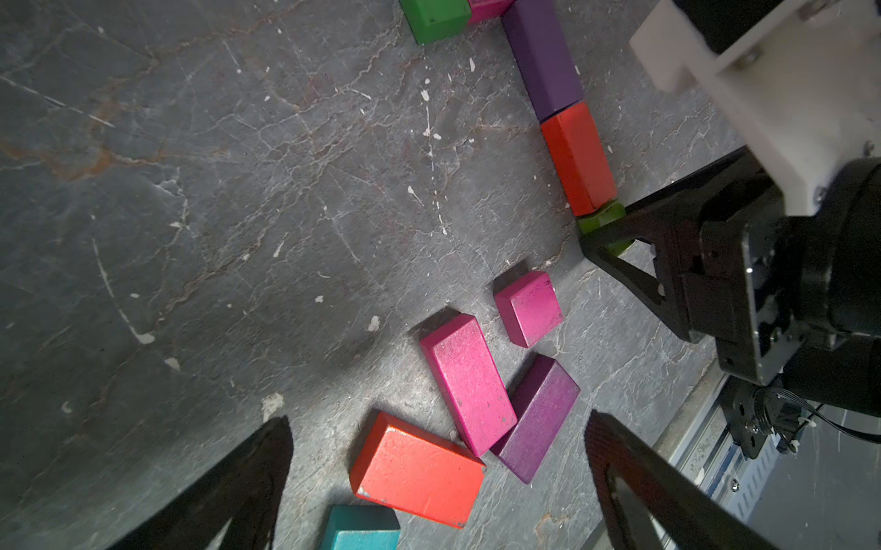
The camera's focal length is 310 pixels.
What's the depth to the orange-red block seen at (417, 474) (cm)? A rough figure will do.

14 centimetres

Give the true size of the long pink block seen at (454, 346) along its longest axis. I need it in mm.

64 millimetres

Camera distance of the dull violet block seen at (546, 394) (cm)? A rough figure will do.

18 centimetres

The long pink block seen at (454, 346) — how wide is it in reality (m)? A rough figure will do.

0.03 metres

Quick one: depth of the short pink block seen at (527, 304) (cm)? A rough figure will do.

17 centimetres

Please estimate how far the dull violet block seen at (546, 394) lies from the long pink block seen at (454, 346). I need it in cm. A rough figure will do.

7 centimetres

